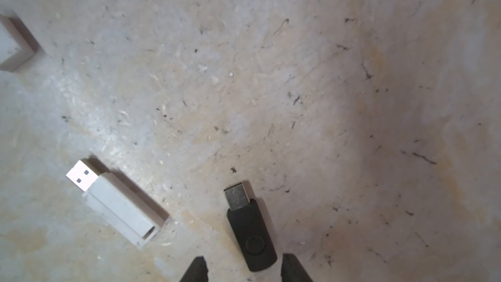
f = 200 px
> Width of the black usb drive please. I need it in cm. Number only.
1.8
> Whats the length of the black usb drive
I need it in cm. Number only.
5.1
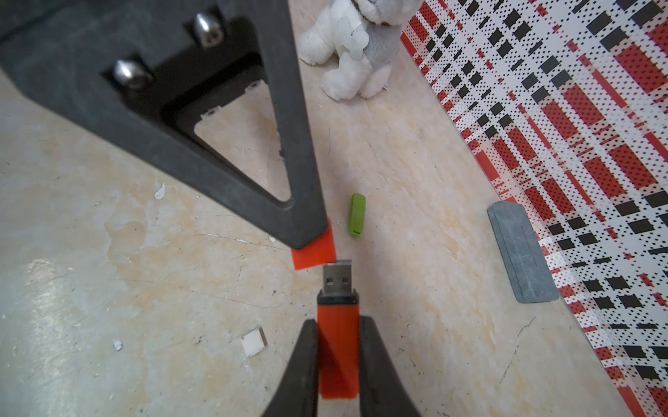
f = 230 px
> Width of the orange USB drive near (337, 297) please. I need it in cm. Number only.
1.5
